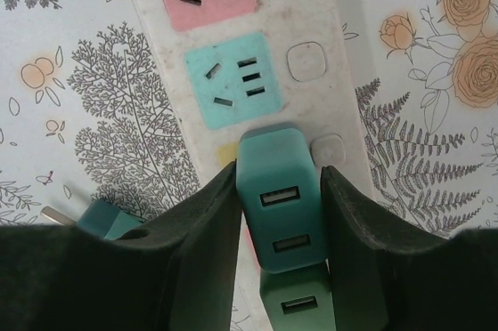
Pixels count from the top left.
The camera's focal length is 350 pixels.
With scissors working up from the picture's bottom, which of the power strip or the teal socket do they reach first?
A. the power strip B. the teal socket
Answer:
B
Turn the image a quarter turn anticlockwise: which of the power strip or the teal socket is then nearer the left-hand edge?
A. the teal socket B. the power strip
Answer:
B
